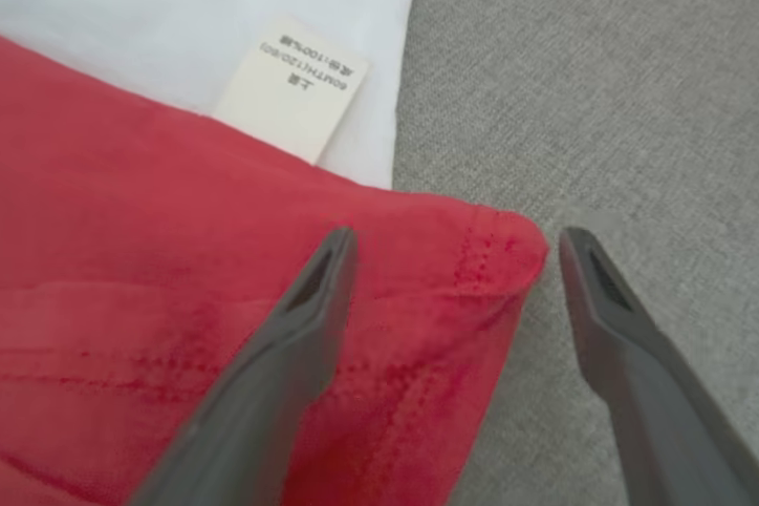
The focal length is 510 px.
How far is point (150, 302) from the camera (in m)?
0.100
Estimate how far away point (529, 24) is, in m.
0.153
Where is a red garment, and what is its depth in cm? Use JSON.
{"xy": [50, 237], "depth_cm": 10.3}
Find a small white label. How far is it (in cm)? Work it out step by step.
Location: (298, 80)
Endpoints: (242, 62), (340, 117)
Size in the image = √((340 - 242)² + (117 - 62)²) = 112 px
Actual size ≈ 2.8 cm
Distance = focal length · actual size / size in the image = 510 · 2.8 / 112 = 12.8 cm
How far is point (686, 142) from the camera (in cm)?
13.9
